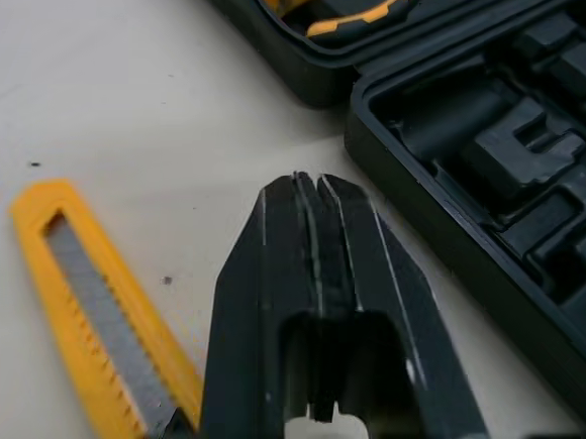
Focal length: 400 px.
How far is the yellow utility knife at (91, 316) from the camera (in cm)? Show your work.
True size: about 3.0 cm
Endpoints: (53, 335), (144, 292)
Size in pixels = sqrt((144 - 53)^2 + (335 - 292)^2) = 101 px
Distance from the camera = focal length * true size / size in pixels = 400 * 3.0 / 101 = 11.9 cm
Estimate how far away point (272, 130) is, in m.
0.162
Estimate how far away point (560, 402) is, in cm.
11.3
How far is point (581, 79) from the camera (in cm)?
16.3
